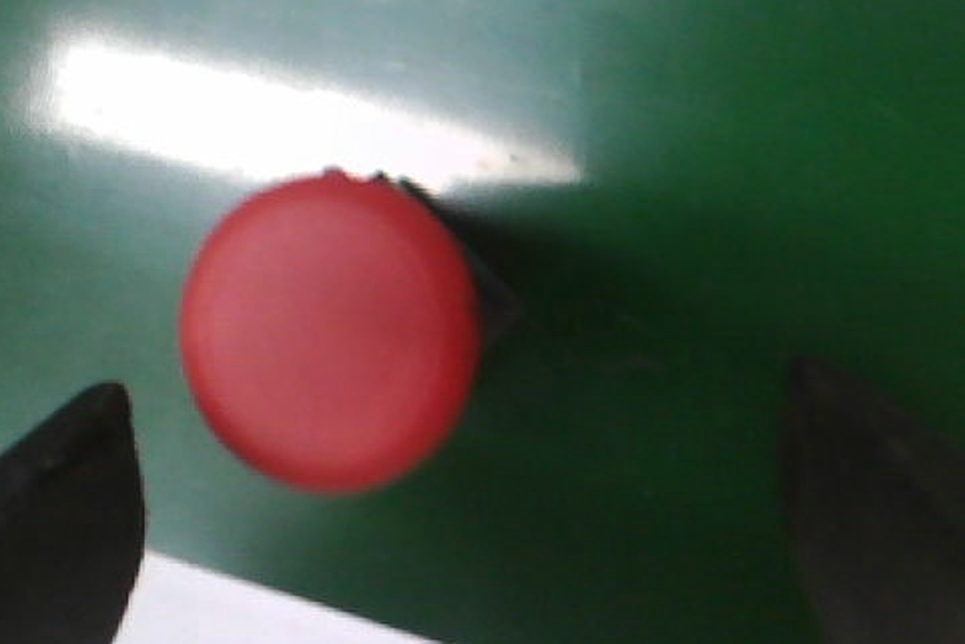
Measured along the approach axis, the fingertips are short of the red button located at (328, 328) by 0.4in.
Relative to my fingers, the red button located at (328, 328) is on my left.
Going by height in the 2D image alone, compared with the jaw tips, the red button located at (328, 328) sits higher.
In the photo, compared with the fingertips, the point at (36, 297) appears higher.
